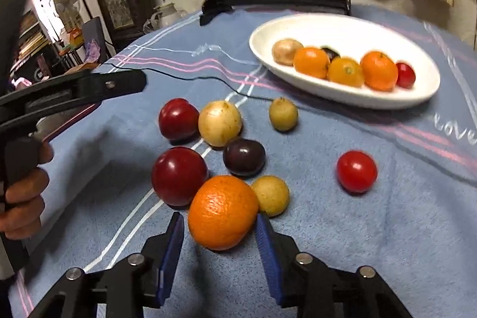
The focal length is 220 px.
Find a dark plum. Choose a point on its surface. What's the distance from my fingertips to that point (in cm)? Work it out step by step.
Where the fingertips would meet: pixel (222, 222), depth ≈ 12.9 cm
Dark plum: pixel (244, 157), depth ≈ 15.1 cm
Ahead = object depth - fingertip depth = 15.1 - 12.9 = 2.2 cm
Right of the fingertips ≈ 1.5 cm
Down from the fingertips ≈ -4.0 cm
Total distance = √(ahead² + right² + down²) = √(2.2² + 1.5² + (-4.0)²) = 4.8 cm
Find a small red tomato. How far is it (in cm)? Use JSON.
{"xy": [356, 171], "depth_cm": 12.1}
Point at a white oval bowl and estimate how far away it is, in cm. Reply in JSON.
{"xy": [365, 96], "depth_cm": 14.2}
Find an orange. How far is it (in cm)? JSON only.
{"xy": [222, 212], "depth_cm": 10.8}
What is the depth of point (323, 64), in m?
0.181
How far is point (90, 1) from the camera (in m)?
1.298
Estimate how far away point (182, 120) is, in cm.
18.2
